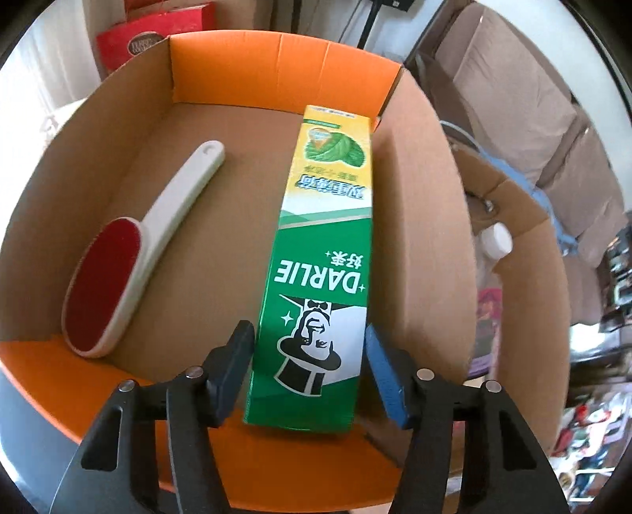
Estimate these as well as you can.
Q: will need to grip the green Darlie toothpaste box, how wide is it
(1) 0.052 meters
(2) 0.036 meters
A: 1
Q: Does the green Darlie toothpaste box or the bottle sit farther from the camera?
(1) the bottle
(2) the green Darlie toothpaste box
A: 1
